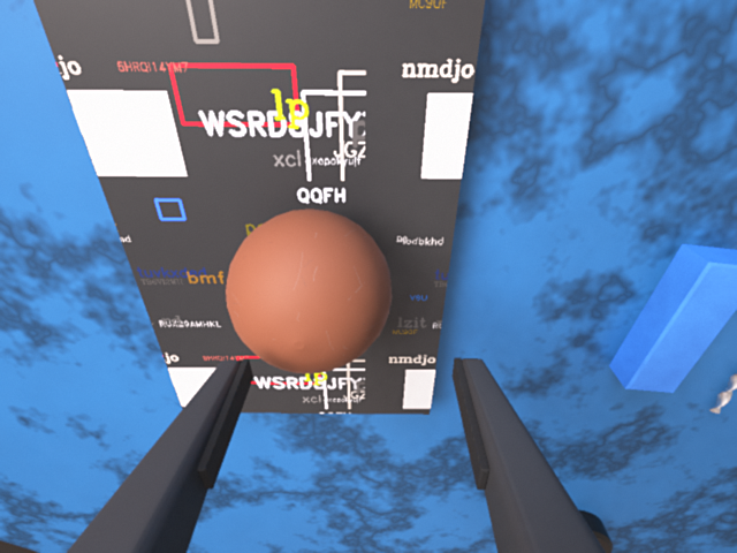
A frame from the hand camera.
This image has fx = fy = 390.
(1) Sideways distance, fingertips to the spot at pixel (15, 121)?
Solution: About 6.2 in to the left.
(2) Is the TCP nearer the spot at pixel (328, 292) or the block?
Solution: Closest is the spot at pixel (328, 292).
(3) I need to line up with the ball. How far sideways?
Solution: Just about 0.6 in to the left.
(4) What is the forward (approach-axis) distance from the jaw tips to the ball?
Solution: The ball is 0.5 in ahead.
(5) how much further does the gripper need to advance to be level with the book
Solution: Roughly 2.8 in ahead of the tips.
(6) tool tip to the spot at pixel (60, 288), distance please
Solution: Around 7.8 in to the spot at pixel (60, 288).
